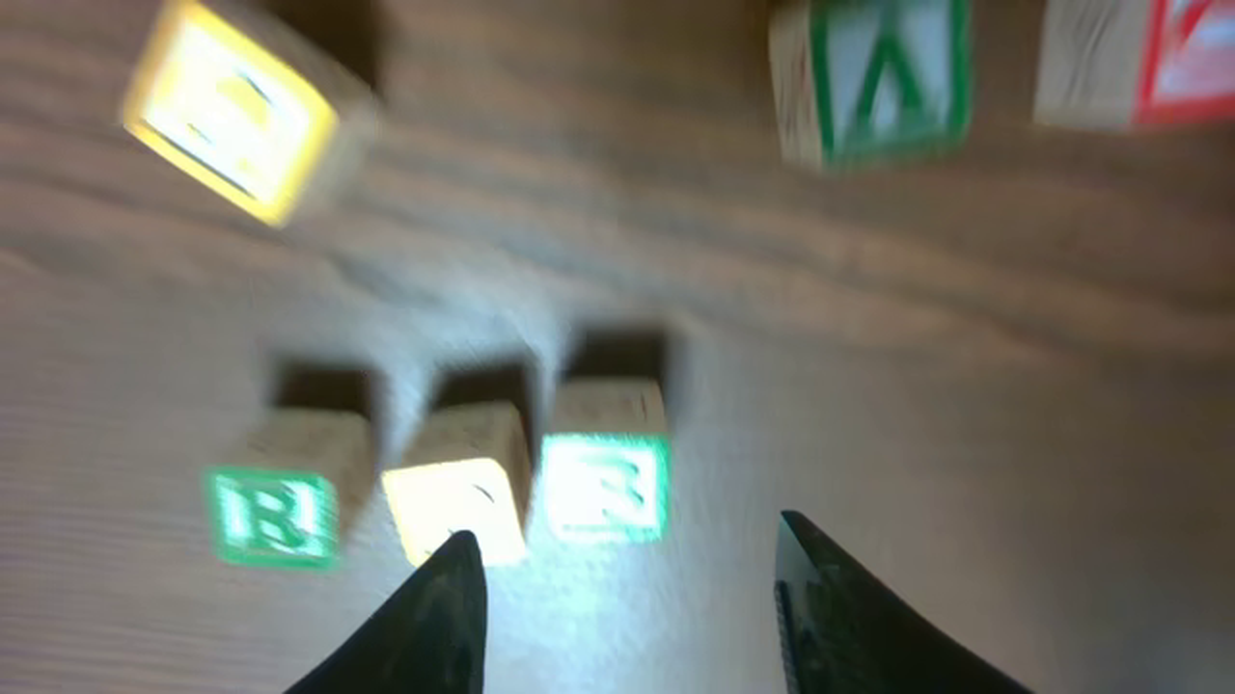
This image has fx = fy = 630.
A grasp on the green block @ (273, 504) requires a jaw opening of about 31 millimetres.
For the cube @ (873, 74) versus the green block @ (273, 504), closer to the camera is the cube.
